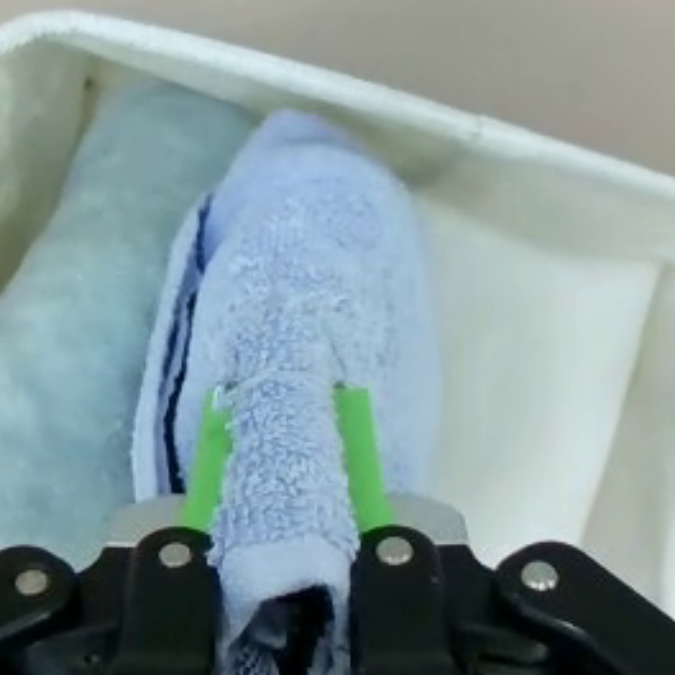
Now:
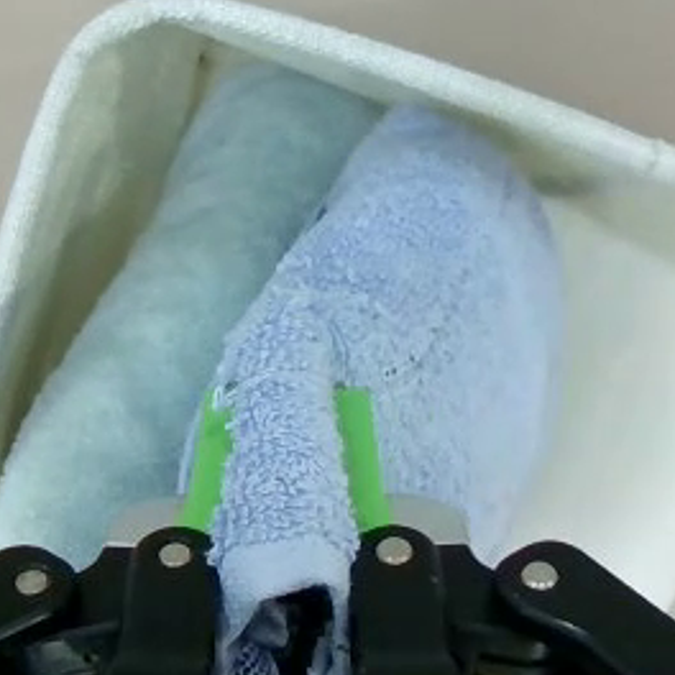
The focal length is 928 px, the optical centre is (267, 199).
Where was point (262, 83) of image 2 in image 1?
[142, 100]
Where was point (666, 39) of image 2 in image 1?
[517, 42]
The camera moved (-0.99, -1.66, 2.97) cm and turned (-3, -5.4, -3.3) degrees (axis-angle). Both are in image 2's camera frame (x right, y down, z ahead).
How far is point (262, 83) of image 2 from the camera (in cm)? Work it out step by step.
In image 1: (142, 100)
Lens distortion: small
Without the rotation = (142, 100) rotated by (3, 5.4, 3.3) degrees = (237, 47)
Shift in y = 47 - 83 = -36 px
Pixels from centre = 47 - 199 = -152 px
Depth = (focal length * move down - pixels from centre * move ahead) / shift = (928 * (-1.66) - (-152) * 2.97) / (-36) = (-1540.48 - (-451.44)) / (-36) = -1089.04 / (-36) = 30.3 cm
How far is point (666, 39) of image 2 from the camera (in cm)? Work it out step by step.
In image 1: (517, 42)
Lens distortion: too large to triangulate
Depth by eye: about 33.1 cm
